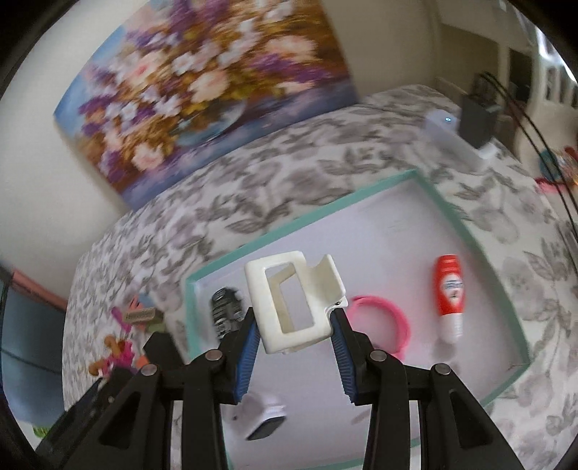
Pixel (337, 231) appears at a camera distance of two hundred thirty-three millimetres.
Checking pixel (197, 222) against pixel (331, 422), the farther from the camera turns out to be pixel (197, 222).
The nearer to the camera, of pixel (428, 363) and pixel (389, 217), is pixel (428, 363).
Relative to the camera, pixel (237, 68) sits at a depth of two hundred seventy-four millimetres.
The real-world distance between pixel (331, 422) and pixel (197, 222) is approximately three hundred twenty-seven millimetres.
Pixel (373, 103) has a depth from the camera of three hundred twenty-nine millimetres.
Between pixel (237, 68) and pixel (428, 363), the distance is four hundred eighty millimetres.
